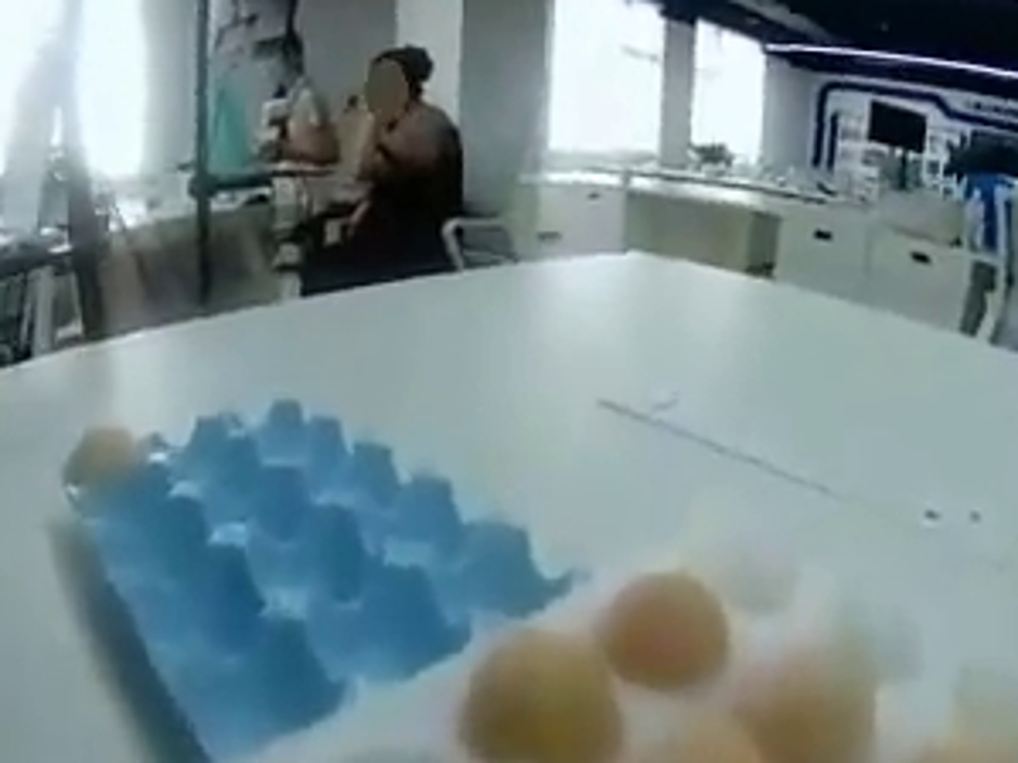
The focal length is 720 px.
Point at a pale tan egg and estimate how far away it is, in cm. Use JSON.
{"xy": [665, 628], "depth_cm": 20.5}
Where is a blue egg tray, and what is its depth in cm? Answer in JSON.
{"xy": [280, 570], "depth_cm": 25.2}
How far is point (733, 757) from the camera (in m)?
0.153
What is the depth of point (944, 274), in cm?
215.3
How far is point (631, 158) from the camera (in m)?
5.974
